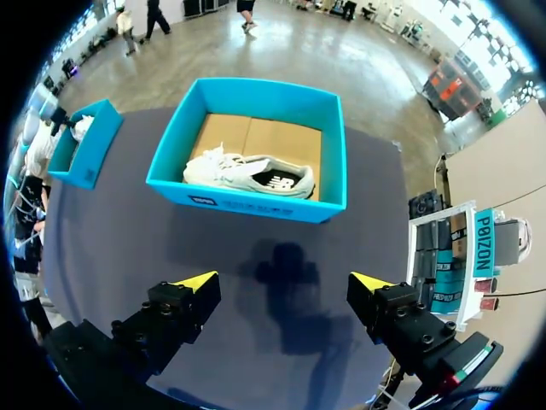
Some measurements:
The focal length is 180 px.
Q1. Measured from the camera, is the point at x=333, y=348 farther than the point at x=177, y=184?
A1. yes

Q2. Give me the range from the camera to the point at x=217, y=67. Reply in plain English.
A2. The point at x=217, y=67 sits about 1.545 m away.

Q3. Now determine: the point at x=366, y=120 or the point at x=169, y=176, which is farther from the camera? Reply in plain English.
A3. Looks like the point at x=366, y=120.

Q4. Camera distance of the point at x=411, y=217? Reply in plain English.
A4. I'd say 1.324 m.

